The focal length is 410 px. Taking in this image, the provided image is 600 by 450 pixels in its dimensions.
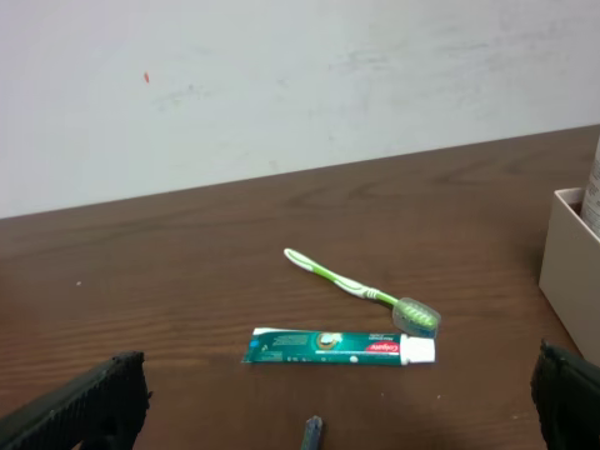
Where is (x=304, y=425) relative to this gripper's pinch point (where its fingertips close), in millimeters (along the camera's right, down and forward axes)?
(-3, 98, 171)

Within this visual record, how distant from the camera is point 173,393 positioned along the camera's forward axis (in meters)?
0.310

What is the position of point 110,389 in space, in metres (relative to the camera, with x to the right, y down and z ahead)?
(-0.037, 0.033, 0.083)

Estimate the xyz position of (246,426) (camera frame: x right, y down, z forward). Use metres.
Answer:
(-0.035, 0.135, 0.274)

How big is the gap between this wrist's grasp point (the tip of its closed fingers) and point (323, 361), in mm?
216

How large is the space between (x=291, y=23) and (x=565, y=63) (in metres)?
0.382

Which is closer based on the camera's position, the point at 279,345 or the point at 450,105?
the point at 279,345

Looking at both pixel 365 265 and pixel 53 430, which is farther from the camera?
pixel 365 265

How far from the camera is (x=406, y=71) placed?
0.545 metres

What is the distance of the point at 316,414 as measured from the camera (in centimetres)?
27.1

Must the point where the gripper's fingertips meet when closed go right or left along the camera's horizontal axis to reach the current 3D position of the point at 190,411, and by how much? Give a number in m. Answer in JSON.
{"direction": "left", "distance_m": 0.084}

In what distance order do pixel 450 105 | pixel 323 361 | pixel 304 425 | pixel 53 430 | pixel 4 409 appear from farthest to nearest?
pixel 450 105 > pixel 4 409 > pixel 323 361 > pixel 304 425 > pixel 53 430

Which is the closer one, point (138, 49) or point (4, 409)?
point (4, 409)

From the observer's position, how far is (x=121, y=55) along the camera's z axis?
54.0cm

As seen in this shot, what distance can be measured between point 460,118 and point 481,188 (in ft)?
0.473

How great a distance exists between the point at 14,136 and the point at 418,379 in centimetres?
62.4

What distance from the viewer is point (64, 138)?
0.599 m

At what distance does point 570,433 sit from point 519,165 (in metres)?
0.521

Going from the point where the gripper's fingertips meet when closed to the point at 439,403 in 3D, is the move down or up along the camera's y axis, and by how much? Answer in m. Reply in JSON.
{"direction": "down", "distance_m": 0.083}

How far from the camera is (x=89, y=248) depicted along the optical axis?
533mm

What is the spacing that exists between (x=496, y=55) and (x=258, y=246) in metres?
0.411

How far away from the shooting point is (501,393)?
0.255m

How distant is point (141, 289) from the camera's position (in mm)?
436

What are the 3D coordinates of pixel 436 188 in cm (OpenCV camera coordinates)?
(17.5, -4.7, 50.6)

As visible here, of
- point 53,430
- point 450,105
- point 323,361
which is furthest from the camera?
point 450,105

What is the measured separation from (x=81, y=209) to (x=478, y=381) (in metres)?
0.604

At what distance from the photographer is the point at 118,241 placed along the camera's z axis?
1.747 feet
